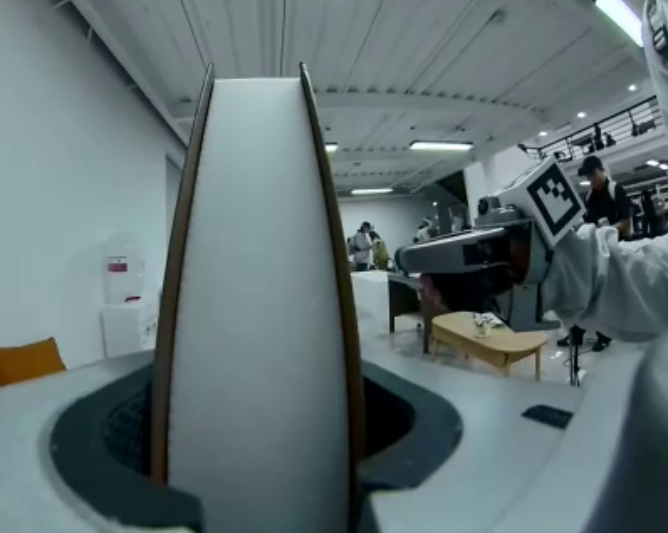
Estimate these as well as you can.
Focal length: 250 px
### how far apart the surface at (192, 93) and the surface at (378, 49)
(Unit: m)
Best guess: 1.93 meters.

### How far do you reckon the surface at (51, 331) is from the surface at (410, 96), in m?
About 3.89 meters.

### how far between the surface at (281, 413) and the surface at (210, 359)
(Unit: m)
Roughly 0.03 meters.

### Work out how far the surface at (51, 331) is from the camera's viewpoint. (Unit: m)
The surface at (51, 331) sits about 0.78 meters away.

